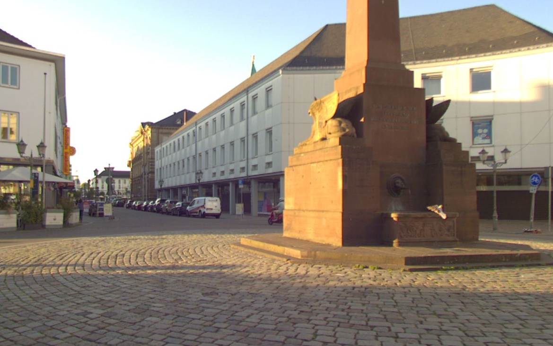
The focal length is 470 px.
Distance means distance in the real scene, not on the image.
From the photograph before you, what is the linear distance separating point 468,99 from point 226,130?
23424 mm

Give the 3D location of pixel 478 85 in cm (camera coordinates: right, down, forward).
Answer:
(1633, -697, 4209)

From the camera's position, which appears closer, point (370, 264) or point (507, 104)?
point (370, 264)

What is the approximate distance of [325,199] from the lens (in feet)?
36.1

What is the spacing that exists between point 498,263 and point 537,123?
29.1m

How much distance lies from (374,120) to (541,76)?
2857cm

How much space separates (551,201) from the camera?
28.5 m

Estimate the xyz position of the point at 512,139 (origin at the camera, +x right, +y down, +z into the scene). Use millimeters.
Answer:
(15981, -2194, 35452)

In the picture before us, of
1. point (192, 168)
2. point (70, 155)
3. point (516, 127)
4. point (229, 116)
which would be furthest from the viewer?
point (192, 168)

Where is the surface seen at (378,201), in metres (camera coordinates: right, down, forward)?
(2.14, 0.60, 10.61)

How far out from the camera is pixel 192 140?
210 feet

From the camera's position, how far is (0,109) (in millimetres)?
28358

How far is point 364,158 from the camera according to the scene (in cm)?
1068

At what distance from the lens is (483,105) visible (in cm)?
3626

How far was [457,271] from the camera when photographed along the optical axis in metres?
8.49

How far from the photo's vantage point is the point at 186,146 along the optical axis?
6699cm

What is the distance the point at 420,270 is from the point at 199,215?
109 feet

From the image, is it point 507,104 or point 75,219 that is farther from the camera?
point 507,104

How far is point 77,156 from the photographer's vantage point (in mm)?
55321

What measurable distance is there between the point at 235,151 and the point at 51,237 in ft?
98.3

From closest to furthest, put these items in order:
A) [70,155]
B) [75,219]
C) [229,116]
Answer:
1. [75,219]
2. [229,116]
3. [70,155]

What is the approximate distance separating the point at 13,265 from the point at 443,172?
9.99 m

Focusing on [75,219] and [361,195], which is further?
[75,219]
